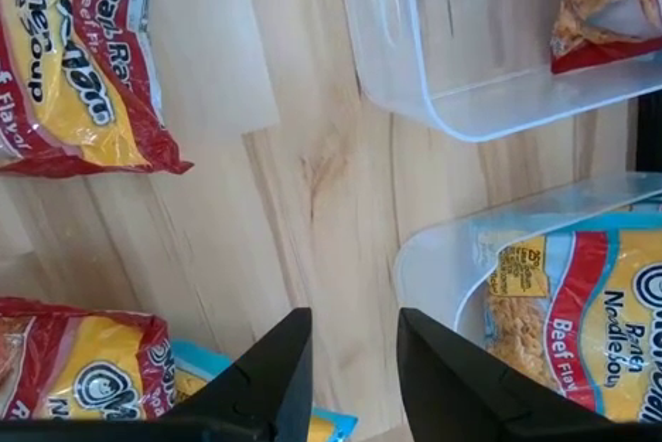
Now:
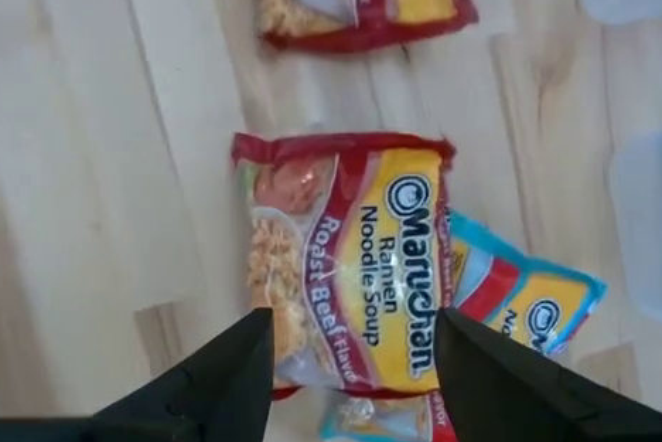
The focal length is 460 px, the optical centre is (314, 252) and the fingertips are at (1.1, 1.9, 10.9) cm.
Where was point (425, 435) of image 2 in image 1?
out of view
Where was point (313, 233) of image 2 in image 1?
[5, 415]
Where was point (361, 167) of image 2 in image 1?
[54, 342]
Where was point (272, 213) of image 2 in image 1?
out of view
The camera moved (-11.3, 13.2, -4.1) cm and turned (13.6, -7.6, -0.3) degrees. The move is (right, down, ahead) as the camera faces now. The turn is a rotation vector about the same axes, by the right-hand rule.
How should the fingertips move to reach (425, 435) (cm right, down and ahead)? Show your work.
In image 1: out of view, so can't triangulate
Estimated depth ~ 26.8 cm
Right of the camera = (x - centre x) * depth / focal length = (425 - 314) * 26.8 / 460 = 6.5 cm
Down from the camera = (y - centre y) * depth / focal length = (435 - 252) * 26.8 / 460 = 10.7 cm
Offset = (right, down, depth) - fingertips = (6.5, 10.7, 26.8) - (1.1, 1.9, 10.9) = (5.4, 8.8, 15.9) cm
Between the fingers? no
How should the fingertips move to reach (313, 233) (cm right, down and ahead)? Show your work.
In image 1: (5, 415)
Lens distortion: small
With the camera's turn undone = (5, 415) rotated by (-13.6, 7.6, 0.3) degrees = (56, 530)
Parallax in y = 530 - 233 = 297 px
Pixels from centre = 530 - 252 = 278 px
Depth = (focal length * move down - pixels from centre * move ahead) / parallax = (460 * 13.2 - 278 * (-4.1)) / 297 = (6072 - (-1139.8)) / 297 = 7211.8 / 297 = 24.3 cm
Right of the camera = (x - centre x) * depth / focal length = (313 - 314) * 24.3 / 460 = -0.1 cm
Down from the camera = (y - centre y) * depth / focal length = (233 - 252) * 24.3 / 460 = -1.0 cm
Offset = (right, down, depth) - fingertips = (-0.1, -1.0, 24.3) - (1.1, 1.9, 10.9) = (-1.2, -2.9, 13.4) cm
Between the fingers? no
